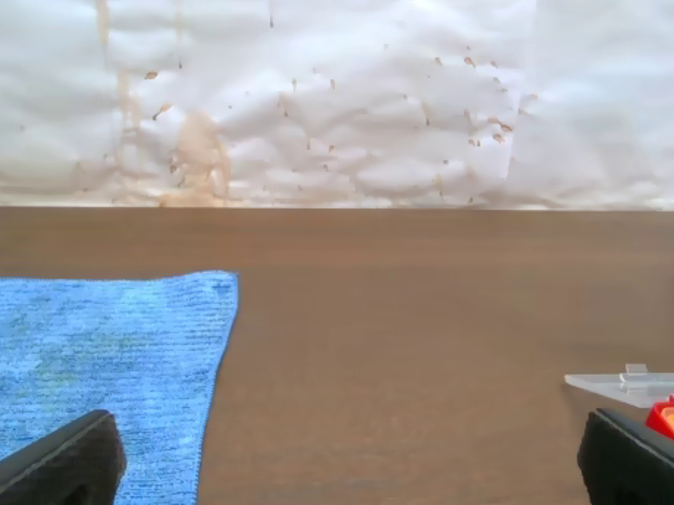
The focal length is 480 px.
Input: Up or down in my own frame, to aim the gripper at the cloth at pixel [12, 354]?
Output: Down.
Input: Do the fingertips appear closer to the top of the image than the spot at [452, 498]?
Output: Yes.
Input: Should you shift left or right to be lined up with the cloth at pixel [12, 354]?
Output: Left.
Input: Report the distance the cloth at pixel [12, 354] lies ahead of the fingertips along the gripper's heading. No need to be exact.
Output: 20 cm.
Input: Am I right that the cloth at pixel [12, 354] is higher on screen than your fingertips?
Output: Yes.
